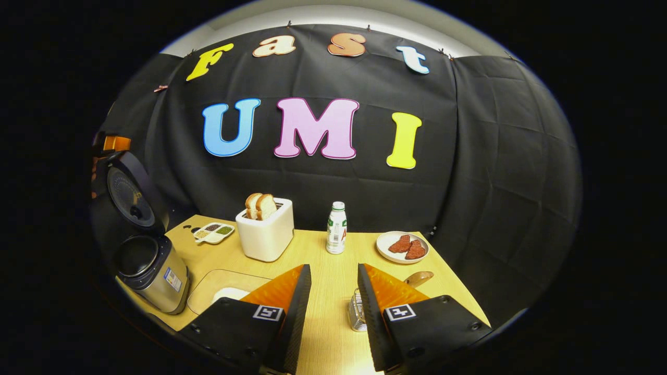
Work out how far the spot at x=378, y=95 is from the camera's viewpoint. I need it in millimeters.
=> About 675 mm
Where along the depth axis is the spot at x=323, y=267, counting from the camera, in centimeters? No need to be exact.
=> About 47 cm
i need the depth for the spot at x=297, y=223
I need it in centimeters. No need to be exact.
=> About 79 cm
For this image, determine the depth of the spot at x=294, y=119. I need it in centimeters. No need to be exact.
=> About 66 cm
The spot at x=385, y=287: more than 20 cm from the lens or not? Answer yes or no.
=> No
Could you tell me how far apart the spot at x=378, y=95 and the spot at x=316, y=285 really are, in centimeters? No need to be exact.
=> About 92 cm
